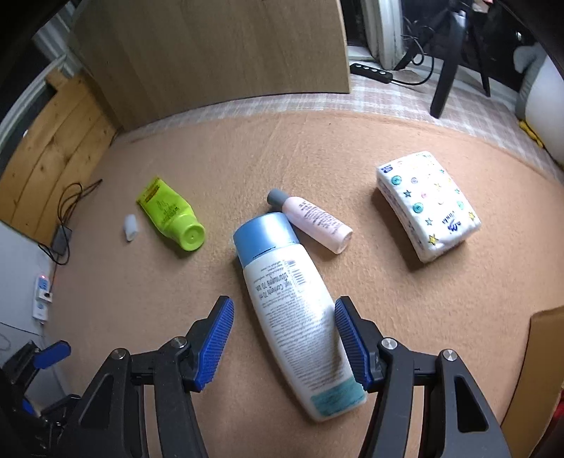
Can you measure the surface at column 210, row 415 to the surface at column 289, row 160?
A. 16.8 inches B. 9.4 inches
B
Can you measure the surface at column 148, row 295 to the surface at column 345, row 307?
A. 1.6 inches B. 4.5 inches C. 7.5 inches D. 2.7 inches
C
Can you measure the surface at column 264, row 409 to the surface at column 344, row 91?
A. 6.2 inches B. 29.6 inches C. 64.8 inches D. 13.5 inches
D
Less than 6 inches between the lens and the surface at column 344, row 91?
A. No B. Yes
A
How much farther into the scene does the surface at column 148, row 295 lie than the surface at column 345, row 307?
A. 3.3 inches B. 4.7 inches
A
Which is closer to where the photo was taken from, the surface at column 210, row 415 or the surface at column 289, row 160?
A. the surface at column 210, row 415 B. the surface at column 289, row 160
A
